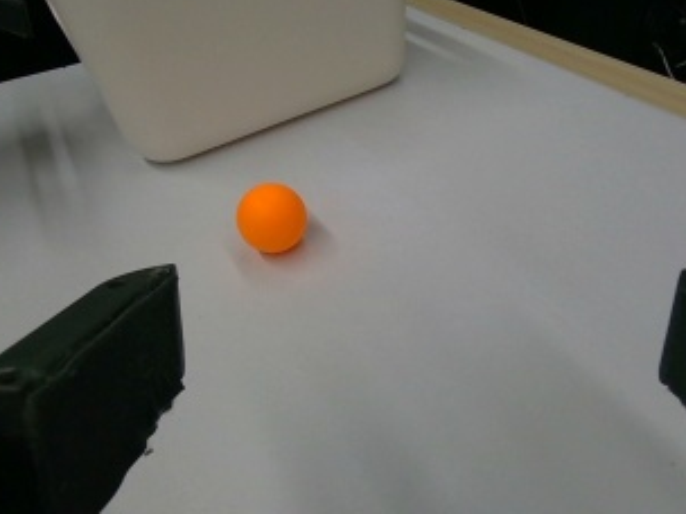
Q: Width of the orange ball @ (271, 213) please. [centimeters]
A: Approx. 3.7 centimeters
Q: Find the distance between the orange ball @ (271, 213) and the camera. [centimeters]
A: Approx. 26.8 centimeters
